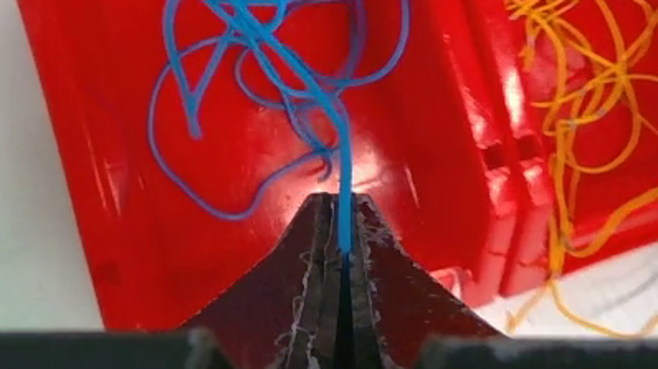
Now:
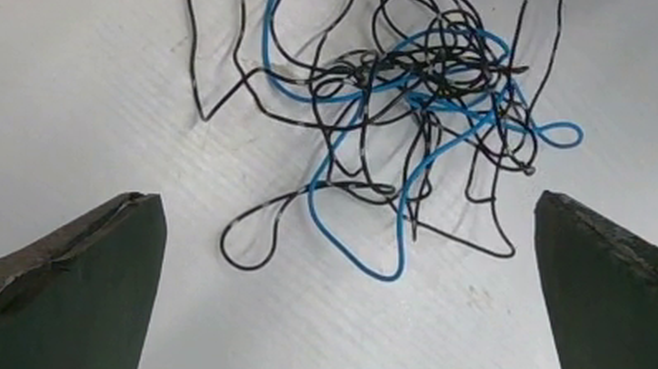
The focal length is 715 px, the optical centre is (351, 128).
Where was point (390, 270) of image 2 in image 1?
out of view
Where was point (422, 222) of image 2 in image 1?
out of view
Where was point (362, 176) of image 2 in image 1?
out of view
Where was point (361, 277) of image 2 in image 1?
out of view
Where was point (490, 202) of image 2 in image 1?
out of view
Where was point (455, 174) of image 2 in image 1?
out of view
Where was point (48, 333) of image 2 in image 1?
on the gripper
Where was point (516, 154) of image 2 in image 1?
out of view
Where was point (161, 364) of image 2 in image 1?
out of view
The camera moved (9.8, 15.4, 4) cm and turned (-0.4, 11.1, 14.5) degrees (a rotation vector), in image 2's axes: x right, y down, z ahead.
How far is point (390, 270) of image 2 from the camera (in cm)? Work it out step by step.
Same point in image 1: out of view, so can't triangulate
Estimated depth ~ 27.8 cm
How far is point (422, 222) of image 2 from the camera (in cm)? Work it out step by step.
Same point in image 1: out of view, so can't triangulate
Estimated depth ~ 28.4 cm
